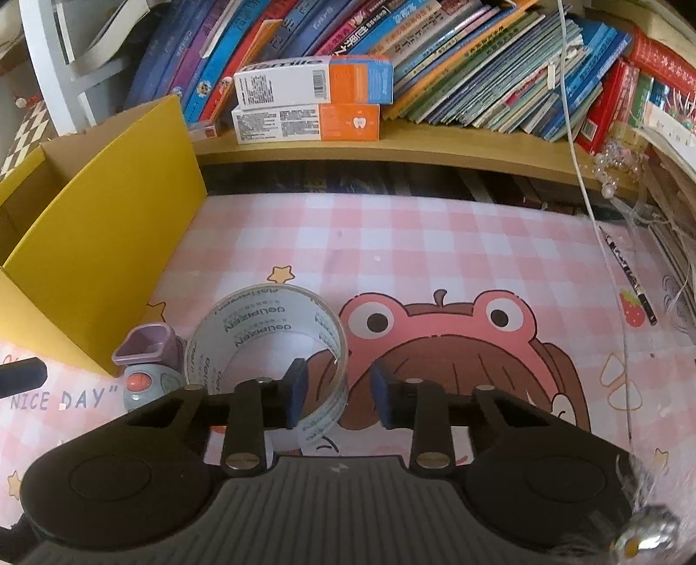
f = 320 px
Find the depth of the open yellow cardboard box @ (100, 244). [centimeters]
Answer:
17.1 cm
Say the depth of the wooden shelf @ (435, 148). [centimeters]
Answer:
28.4 cm
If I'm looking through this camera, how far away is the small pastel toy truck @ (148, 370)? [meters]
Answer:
0.148 m
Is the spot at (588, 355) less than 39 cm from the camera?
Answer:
yes
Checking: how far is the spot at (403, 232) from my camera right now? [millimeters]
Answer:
263 mm
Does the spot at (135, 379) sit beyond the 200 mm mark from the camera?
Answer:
no
